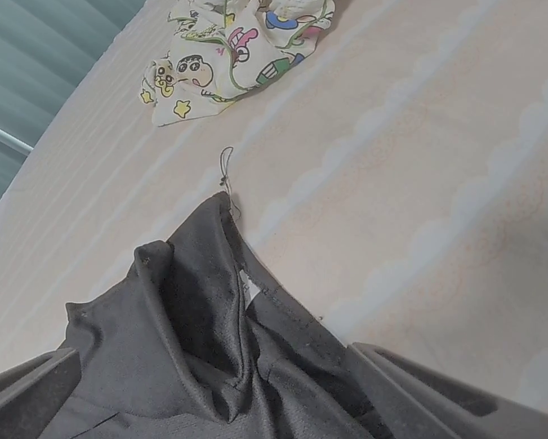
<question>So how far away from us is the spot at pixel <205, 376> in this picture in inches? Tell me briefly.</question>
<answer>Roughly 5.3 inches from the viewpoint.</answer>
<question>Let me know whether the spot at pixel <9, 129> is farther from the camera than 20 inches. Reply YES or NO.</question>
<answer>YES</answer>
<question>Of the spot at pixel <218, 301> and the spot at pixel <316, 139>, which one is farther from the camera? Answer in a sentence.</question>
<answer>The spot at pixel <316, 139> is farther.</answer>
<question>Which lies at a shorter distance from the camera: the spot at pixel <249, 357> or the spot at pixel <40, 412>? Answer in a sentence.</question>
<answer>That's the spot at pixel <40, 412>.</answer>
